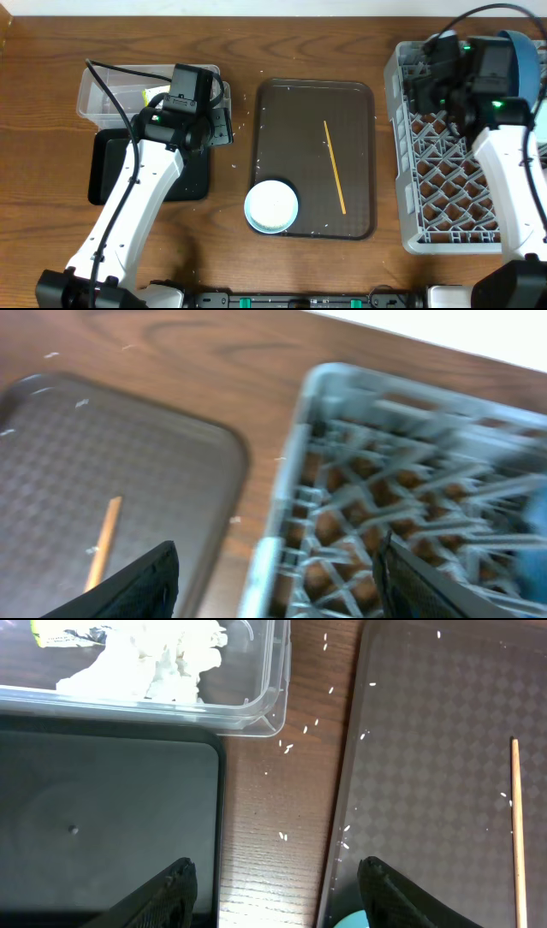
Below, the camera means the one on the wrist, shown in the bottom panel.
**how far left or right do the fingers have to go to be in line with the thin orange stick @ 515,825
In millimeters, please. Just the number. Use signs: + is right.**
248

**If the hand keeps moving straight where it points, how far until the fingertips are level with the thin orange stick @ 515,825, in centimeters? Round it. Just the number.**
16

